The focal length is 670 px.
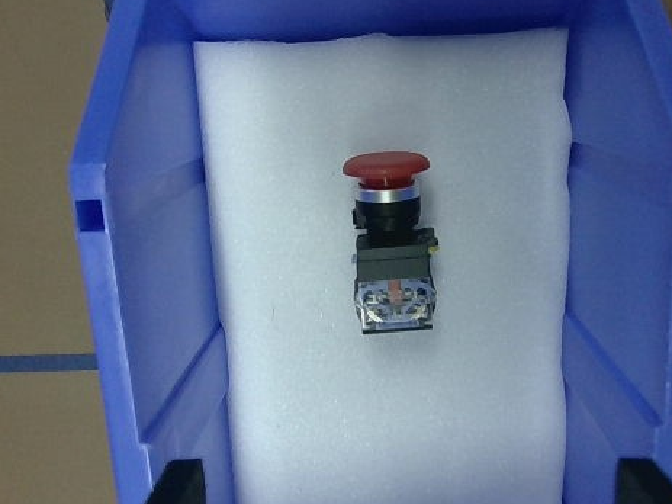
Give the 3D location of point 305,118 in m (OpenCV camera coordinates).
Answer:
(-0.014, -0.062, 0.312)

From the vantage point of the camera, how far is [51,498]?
40.5 cm

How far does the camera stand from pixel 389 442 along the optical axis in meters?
0.35

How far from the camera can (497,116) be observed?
0.31 metres

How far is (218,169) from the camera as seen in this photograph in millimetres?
320

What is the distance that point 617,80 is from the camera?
0.24 metres

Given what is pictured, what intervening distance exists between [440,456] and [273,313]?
11.4 centimetres

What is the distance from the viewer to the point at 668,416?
22.1 cm

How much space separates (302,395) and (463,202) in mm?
127

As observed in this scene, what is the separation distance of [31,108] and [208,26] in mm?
113

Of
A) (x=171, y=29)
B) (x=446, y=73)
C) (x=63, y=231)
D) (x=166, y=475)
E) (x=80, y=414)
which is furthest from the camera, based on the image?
(x=80, y=414)

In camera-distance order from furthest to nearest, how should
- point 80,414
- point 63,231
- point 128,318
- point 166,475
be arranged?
point 80,414, point 63,231, point 128,318, point 166,475

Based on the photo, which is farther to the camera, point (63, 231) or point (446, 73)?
point (63, 231)

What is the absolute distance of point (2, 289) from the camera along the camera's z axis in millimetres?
375

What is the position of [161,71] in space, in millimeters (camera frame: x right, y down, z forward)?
(-69, -72, 270)

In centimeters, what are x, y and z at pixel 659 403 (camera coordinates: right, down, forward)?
(11.0, 5.1, 22.6)

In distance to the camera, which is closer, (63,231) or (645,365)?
(645,365)

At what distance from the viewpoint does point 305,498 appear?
35.9 cm

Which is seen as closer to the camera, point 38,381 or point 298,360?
point 298,360

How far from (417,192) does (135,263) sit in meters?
0.12

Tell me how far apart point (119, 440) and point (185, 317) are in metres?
0.07

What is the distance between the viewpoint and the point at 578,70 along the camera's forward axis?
0.29 meters

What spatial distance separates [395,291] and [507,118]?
0.10m
